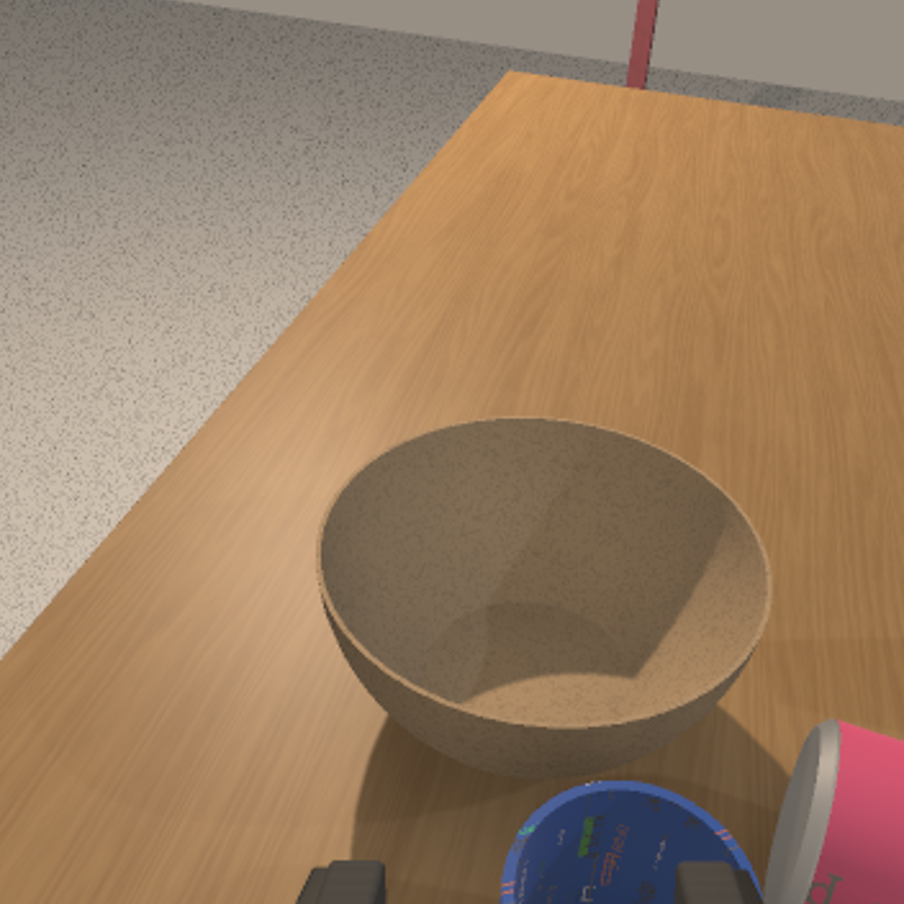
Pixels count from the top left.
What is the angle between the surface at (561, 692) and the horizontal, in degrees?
0
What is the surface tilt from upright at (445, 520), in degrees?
27
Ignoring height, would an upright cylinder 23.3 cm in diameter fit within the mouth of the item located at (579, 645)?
nope
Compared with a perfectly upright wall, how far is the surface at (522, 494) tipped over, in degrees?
24
